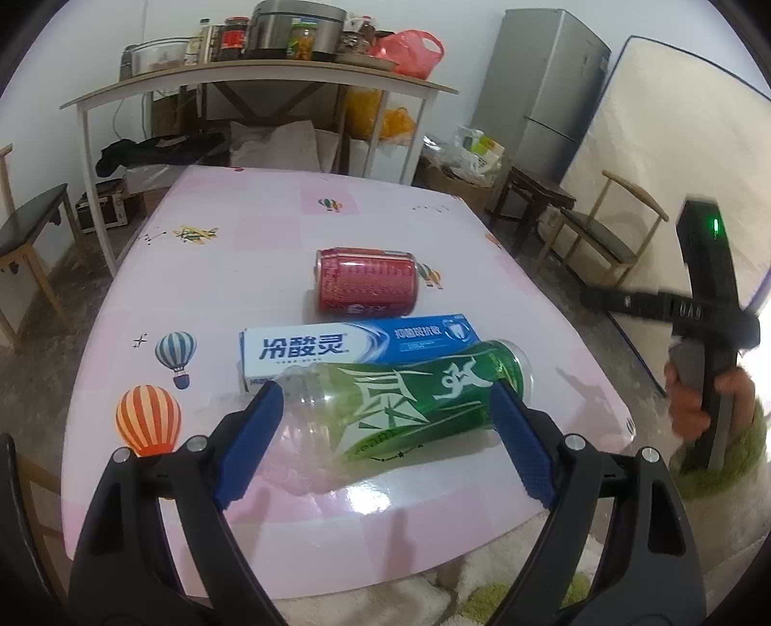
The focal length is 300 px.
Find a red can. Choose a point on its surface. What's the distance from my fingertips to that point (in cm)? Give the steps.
Where the fingertips would meet: at (387, 384), depth: about 13.1 cm
Red can: at (357, 281), depth: about 25.1 cm
Ahead = object depth - fingertip depth = 25.1 - 13.1 = 12.0 cm
Right of the fingertips: about -2.6 cm
Down from the fingertips: about -5.7 cm
Total distance = sqrt(ahead^2 + right^2 + down^2) = sqrt(12.0^2 + (-2.6)^2 + (-5.7)^2) = 13.5 cm
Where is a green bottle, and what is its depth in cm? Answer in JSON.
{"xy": [343, 411], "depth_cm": 15.1}
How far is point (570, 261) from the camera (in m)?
1.591
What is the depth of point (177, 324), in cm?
22.6
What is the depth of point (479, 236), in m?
0.504
